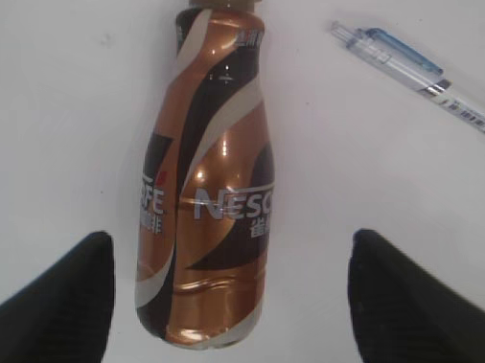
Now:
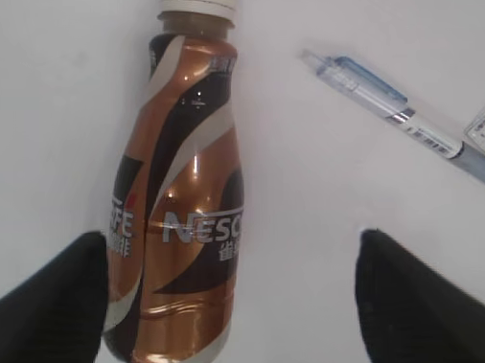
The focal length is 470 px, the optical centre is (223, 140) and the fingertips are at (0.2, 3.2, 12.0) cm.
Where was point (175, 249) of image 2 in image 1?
[207, 225]
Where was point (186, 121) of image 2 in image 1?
[214, 96]
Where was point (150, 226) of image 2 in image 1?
[182, 203]
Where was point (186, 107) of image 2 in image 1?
[214, 82]
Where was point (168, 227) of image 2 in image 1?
[199, 203]
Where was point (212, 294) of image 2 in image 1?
[243, 270]
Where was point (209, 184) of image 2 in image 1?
[239, 160]
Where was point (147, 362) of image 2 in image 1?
[181, 337]
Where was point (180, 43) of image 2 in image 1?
[207, 17]
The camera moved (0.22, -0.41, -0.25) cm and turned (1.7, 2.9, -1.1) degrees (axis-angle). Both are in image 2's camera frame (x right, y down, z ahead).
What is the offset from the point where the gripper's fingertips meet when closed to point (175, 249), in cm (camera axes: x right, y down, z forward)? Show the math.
In image 1: (207, 225)
Lens distortion: small, but there's too little parallax to triangulate reliably
Depth by eye ≈ 18.4 cm
Right of the camera = (x - centre x) × depth / focal length = (175 - 223) × 18.4 / 470 = -1.9 cm
Down from the camera = (y - centre y) × depth / focal length = (249 - 140) × 18.4 / 470 = 4.3 cm
From the fingertips = (right, down, depth) - fingertips = (-1.9, 4.3, 18.4) - (0.2, 3.2, 12.0) = (-2.1, 1.1, 6.4) cm
Would the fingertips close on that exact spot? no
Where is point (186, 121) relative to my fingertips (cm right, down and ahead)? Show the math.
In image 1: (214, 96)
Lens distortion: small
With the camera's turn undone = (214, 96) rotated by (-1.7, -2.9, 1.1) degrees = (191, 110)
Parallax in y = 110 - 121 = -11 px
Pixels from centre = 110 - 140 = -30 px
Depth = (focal length × move down - pixels from centre × move ahead) / parallax = (470 × (-0.41) - (-30) × (-0.25)) / (-11) = (-192.7 - 7.5) / (-11) = -200.2 / (-11) = 18.2 cm
Right of the camera = (x - centre x) × depth / focal length = (186 - 223) × 18.2 / 470 = -1.4 cm
Down from the camera = (y - centre y) × depth / focal length = (121 - 140) × 18.2 / 470 = -0.7 cm
From the fingertips = (right, down, depth) - fingertips = (-1.4, -0.7, 18.2) - (0.2, 3.2, 12.0) = (-1.6, -3.9, 6.2) cm
Would the fingertips close on that exact spot? no
